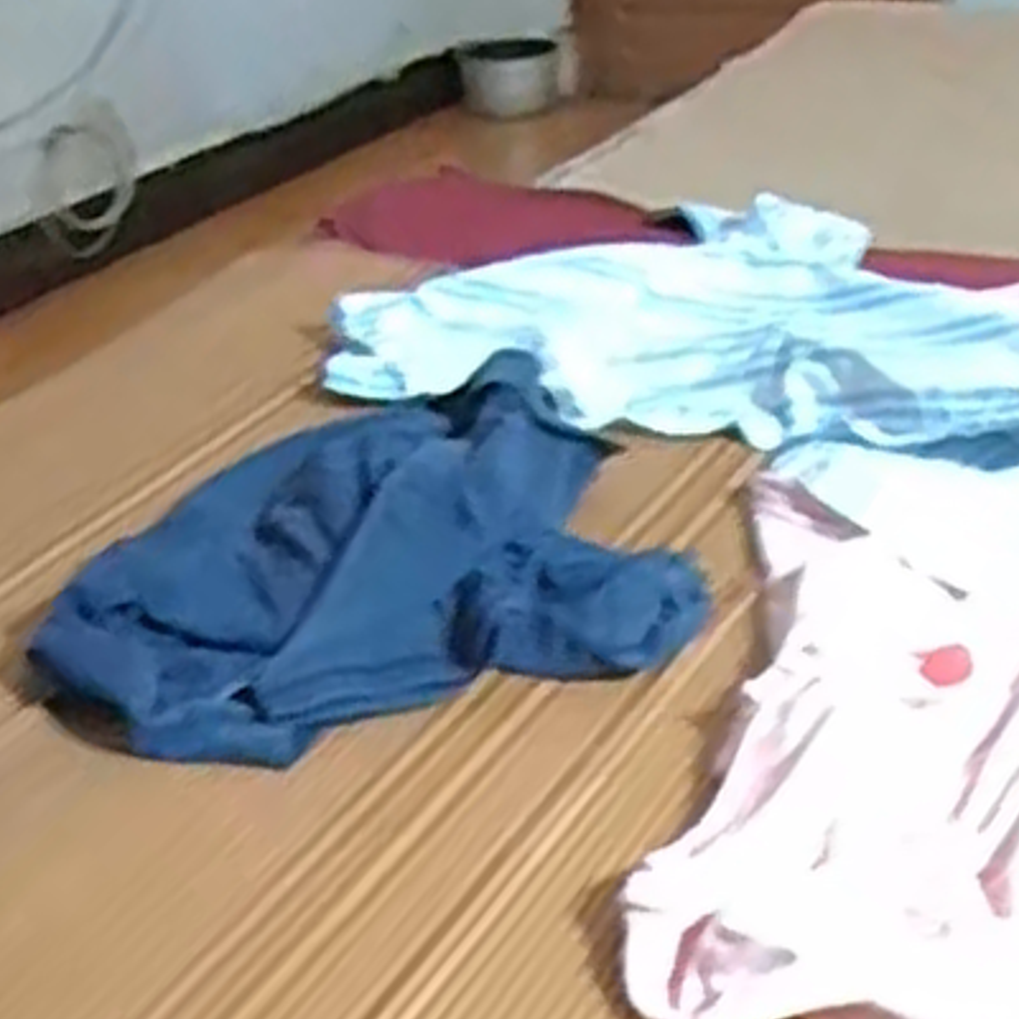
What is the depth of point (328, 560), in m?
0.903
